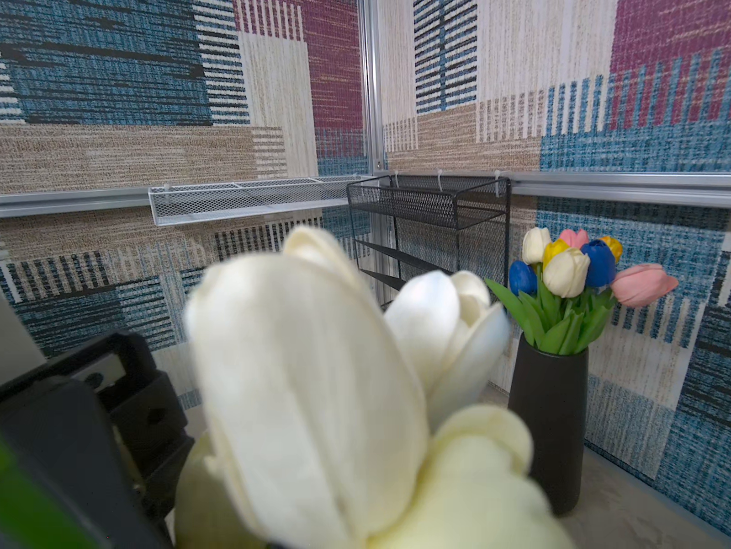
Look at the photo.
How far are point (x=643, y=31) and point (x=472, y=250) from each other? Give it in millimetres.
359 millimetres
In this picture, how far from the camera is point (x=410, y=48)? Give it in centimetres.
62.7 centimetres
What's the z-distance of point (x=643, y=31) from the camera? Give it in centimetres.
33.2 centimetres
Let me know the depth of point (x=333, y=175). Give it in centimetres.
76.6 centimetres
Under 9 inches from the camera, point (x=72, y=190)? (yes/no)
No
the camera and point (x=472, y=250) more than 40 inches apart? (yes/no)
No
